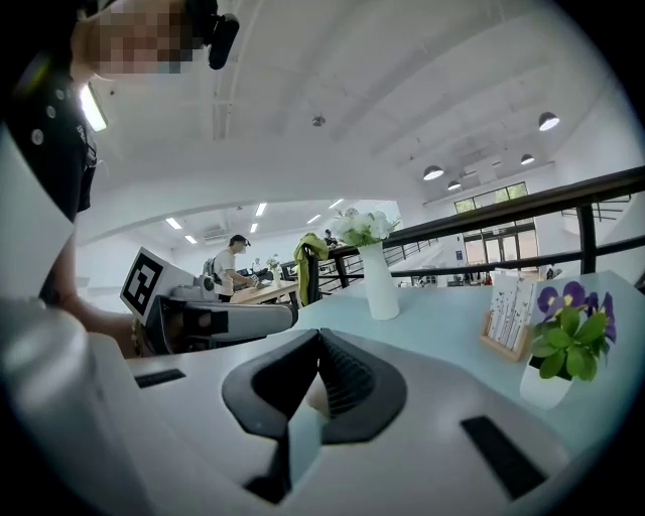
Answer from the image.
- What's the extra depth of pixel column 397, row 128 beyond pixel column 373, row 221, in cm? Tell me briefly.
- Close to 249 cm.
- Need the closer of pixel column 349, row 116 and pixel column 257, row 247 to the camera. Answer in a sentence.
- That's pixel column 349, row 116.
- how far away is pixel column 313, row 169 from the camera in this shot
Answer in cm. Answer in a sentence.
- It's 313 cm away.
